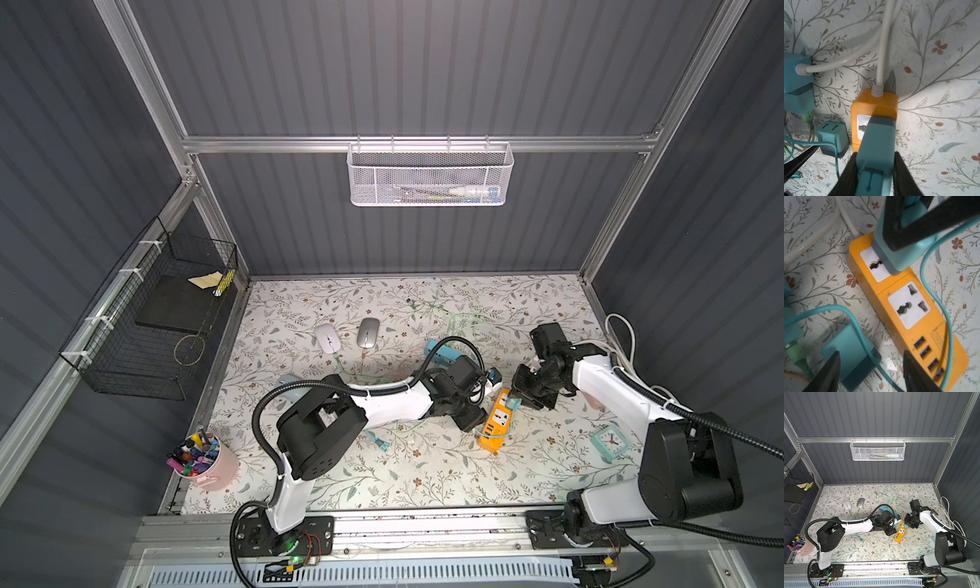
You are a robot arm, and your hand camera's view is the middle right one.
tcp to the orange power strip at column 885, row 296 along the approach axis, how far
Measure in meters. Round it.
0.03
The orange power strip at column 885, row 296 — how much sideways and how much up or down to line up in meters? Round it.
0.01 to the right / 0.04 up
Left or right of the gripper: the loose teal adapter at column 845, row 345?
left
